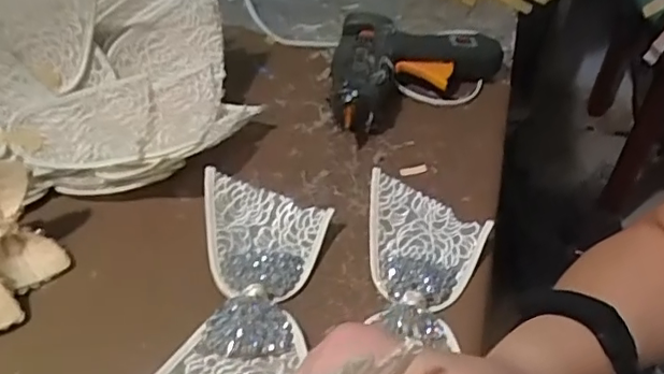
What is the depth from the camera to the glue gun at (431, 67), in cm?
58.0
